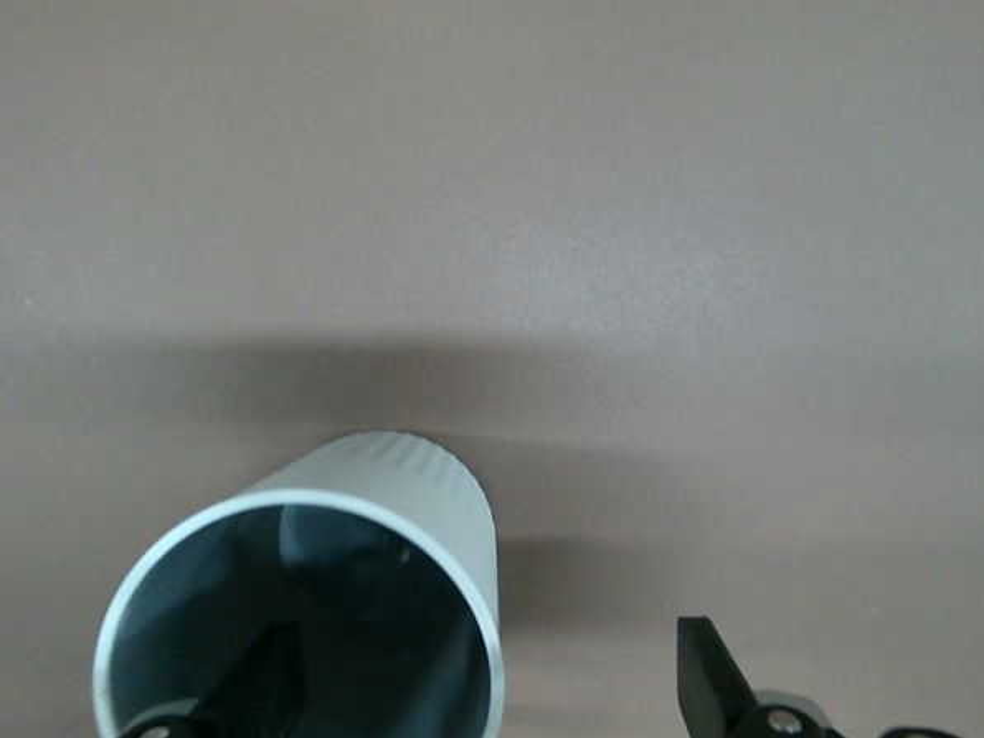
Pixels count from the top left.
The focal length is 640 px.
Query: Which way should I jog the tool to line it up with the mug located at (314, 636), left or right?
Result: left
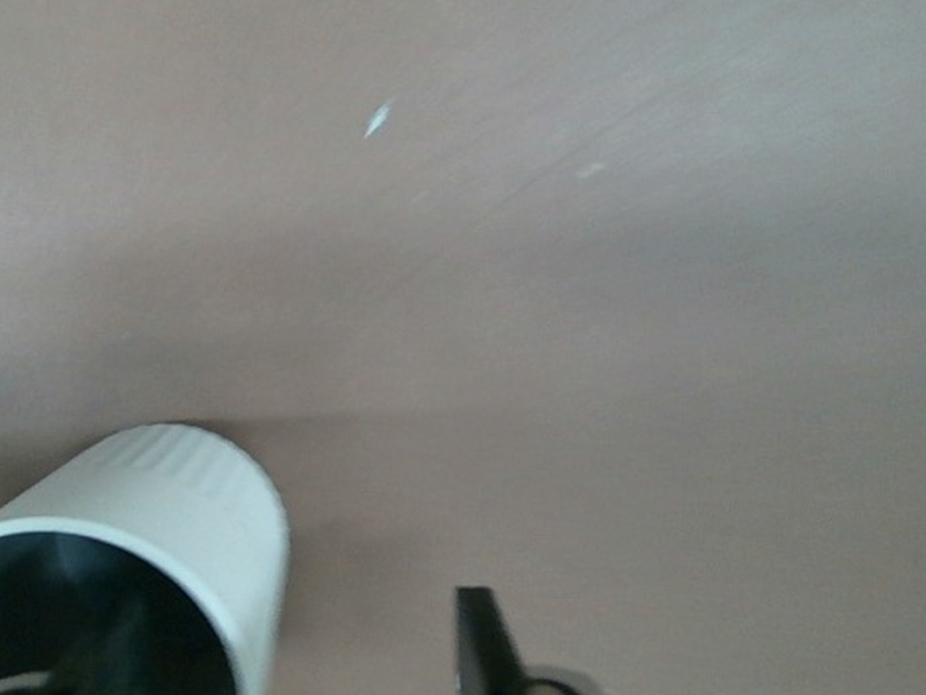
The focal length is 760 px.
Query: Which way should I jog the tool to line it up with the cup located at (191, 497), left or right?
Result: left
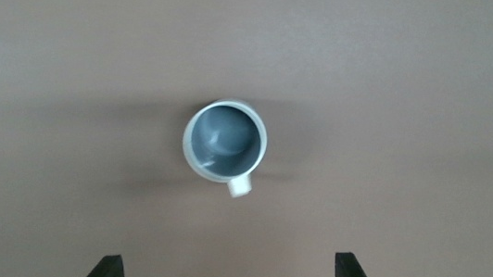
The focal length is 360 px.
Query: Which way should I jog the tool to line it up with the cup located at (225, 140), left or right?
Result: left
